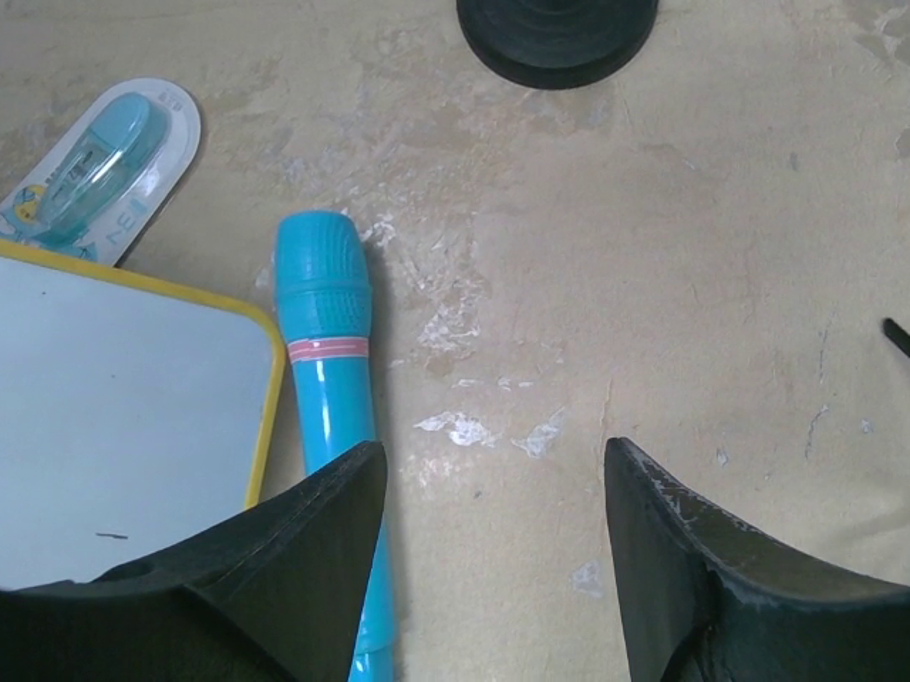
Is the gripper more to the left than the packaged correction tape @ (x=101, y=164) is? (yes/no)
Answer:
No.
Left or right of the gripper: the whiteboard @ (x=59, y=398)?
Answer:
Left!
How much more must the gripper move forward for its fingers to be level with the blue microphone @ (x=329, y=355) (inches)?
Answer:
About 4.0 inches along the axis.
how far left or right do the fingers have to go to be in line with the blue microphone @ (x=329, y=355)
I need it in inches.
Answer:
Around 3.2 inches left.
